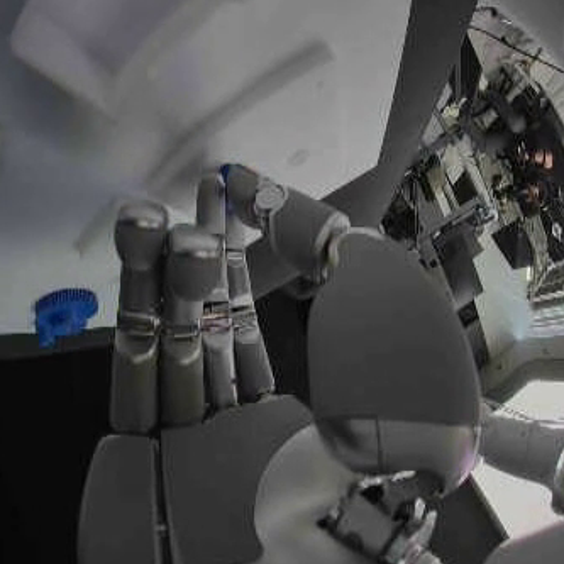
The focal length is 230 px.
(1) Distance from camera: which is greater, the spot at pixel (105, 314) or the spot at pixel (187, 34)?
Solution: spot at pixel (105, 314)
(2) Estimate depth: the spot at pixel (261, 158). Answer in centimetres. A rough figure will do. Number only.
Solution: 14
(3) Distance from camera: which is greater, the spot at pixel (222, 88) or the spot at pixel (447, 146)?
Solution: spot at pixel (447, 146)
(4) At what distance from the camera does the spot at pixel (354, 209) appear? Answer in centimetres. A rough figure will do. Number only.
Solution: 35
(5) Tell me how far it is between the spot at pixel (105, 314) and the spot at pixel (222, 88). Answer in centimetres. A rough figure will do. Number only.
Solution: 27
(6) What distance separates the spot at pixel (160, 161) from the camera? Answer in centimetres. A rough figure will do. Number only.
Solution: 10
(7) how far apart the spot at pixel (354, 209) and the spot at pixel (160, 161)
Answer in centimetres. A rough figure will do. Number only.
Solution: 31
